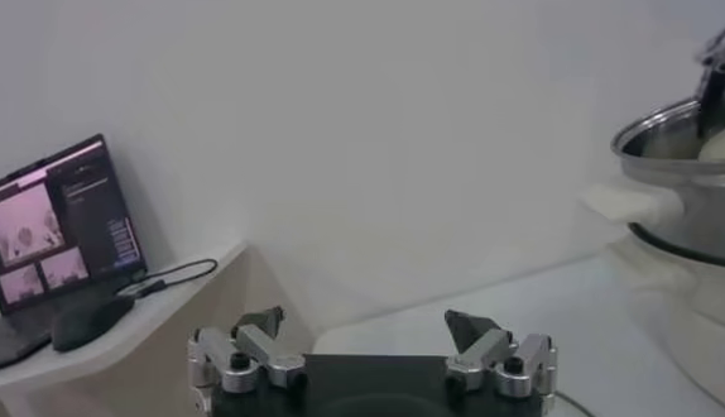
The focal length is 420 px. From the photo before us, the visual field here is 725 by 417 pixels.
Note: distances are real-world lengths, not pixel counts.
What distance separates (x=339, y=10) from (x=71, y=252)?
0.636 metres

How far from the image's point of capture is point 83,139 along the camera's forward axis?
2.370ft

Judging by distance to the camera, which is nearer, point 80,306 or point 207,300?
point 80,306

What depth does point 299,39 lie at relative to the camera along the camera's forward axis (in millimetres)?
630

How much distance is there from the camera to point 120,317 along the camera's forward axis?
19.52 inches

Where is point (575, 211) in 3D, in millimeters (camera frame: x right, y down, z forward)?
(318, 5, 629)

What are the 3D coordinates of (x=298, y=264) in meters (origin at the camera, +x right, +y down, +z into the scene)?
(-0.110, 0.097, 0.713)

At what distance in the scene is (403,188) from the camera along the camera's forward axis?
658 millimetres

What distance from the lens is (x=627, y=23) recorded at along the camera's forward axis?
56.4cm

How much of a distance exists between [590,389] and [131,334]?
472 millimetres

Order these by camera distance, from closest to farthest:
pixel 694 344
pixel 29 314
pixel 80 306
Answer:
1. pixel 694 344
2. pixel 80 306
3. pixel 29 314

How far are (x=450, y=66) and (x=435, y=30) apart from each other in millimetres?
54

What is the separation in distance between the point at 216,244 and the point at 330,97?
324 millimetres

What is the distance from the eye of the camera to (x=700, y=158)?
0.403 m

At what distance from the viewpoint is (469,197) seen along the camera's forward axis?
2.120 ft

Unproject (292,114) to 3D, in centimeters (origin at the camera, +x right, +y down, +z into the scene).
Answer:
(-11.2, -14.9, 65.7)

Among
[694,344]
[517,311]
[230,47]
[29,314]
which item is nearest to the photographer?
[694,344]

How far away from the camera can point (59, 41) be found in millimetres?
689

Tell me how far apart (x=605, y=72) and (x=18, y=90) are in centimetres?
96.2

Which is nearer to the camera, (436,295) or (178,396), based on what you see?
(436,295)

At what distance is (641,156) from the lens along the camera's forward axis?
0.393 meters

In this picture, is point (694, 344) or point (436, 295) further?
point (436, 295)

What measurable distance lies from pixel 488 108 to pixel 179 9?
0.502m
